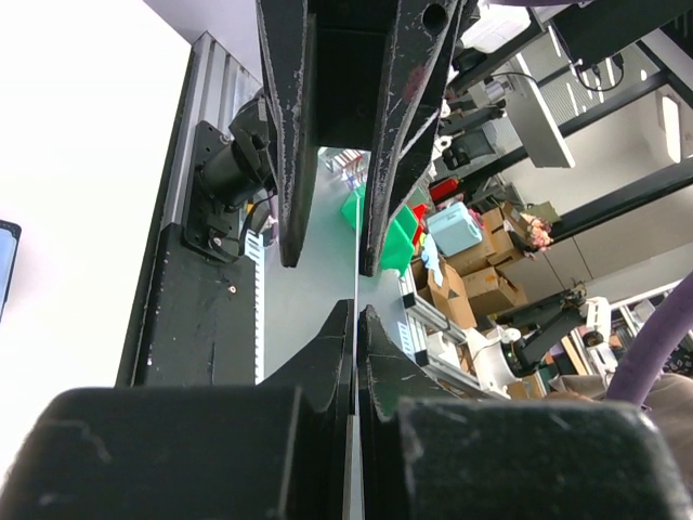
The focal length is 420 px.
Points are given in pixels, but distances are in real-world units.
| Euclidean the spot at pixel <2, 238>–the spot at pixel <386, 315> | 572 mm |
| Euclidean the spot at pixel <642, 208>–the spot at pixel <325, 125> | 4554 mm |
| Euclidean the spot at pixel <224, 325>–the spot at pixel <461, 382> | 602 mm |
| the spot at pixel <461, 382> depth from viewpoint | 873 mm |
